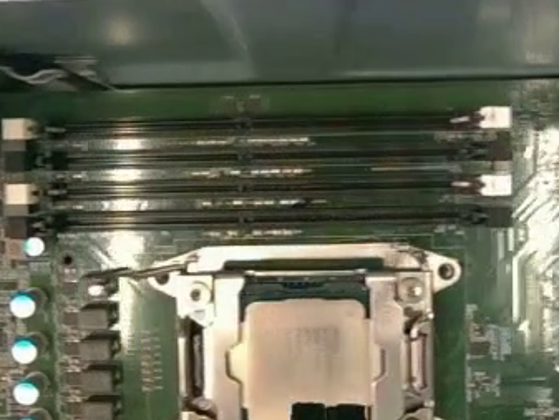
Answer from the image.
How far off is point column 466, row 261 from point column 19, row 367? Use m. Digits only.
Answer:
0.154
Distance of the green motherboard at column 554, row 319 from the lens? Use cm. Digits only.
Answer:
22.0
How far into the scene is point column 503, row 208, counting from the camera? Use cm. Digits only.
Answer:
21.3
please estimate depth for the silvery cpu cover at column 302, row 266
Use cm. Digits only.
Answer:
21.7
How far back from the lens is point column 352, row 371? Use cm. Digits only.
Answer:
21.4
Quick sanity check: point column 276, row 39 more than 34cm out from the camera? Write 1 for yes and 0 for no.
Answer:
0
